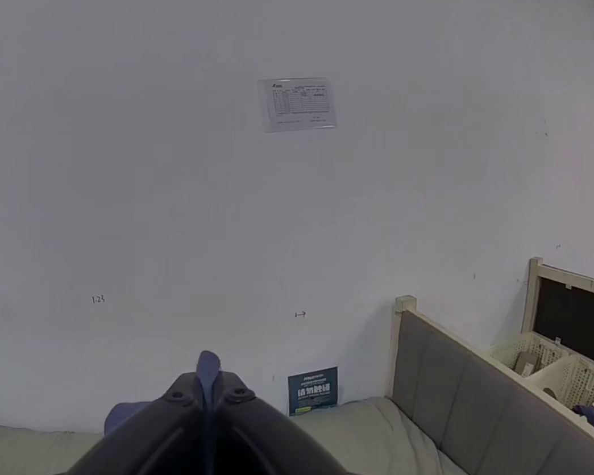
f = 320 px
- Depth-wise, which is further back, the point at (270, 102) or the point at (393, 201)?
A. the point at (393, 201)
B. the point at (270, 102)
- A
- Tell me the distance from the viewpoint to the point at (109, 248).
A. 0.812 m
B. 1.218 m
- A
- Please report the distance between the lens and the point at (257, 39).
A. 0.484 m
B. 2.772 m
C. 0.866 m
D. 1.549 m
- C
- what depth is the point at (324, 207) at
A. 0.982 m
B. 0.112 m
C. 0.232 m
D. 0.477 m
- A
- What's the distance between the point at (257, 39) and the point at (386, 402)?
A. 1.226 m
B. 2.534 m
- A
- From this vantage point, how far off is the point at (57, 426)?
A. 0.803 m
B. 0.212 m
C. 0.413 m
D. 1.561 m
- A
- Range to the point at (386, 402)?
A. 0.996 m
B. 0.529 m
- A
